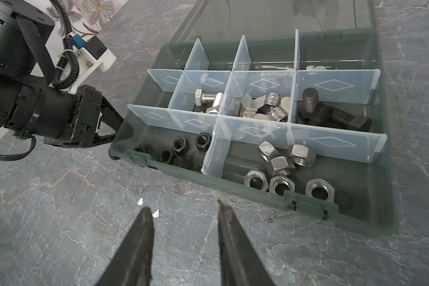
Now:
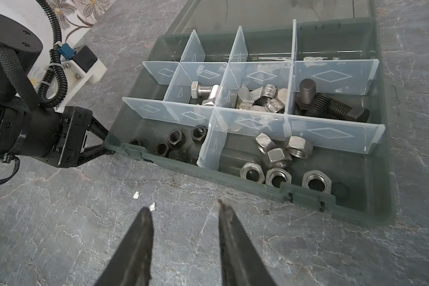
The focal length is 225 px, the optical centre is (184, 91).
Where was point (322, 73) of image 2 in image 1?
[324, 83]
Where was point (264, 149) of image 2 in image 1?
[268, 157]
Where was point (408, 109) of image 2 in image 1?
[411, 118]
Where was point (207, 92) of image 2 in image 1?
[211, 100]
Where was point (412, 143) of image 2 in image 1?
[414, 152]
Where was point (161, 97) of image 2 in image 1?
[166, 105]
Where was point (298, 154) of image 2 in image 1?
[301, 162]
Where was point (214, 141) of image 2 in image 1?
[218, 148]
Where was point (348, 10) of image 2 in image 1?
[350, 20]
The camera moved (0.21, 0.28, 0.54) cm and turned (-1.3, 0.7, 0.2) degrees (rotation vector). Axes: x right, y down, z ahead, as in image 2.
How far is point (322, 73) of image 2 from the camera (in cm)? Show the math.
In image 1: (324, 83)
Lens distortion: small
Without the rotation = (324, 83) rotated by (1.3, -0.7, -0.2) degrees = (320, 77)
Shift in y = 77 − 73 = 4 px, too small to triangulate
Estimated depth ≈ 23.2 cm
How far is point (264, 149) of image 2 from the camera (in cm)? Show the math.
In image 1: (268, 157)
Lens distortion: small
Without the rotation = (268, 157) rotated by (1.3, -0.7, -0.2) degrees = (265, 151)
Shift in y = 151 − 149 = 2 px, too small to triangulate
Estimated depth ≈ 23.7 cm
